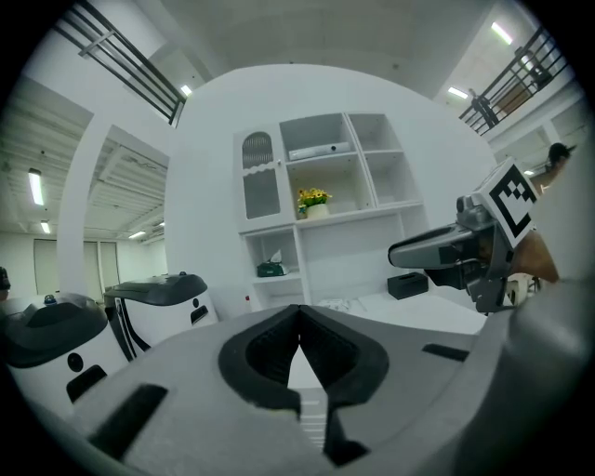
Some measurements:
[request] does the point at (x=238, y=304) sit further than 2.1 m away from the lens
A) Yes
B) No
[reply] B
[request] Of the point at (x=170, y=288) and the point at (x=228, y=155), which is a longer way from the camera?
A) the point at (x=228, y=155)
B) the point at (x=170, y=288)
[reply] A
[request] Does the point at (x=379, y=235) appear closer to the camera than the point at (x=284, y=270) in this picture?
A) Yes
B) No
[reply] B
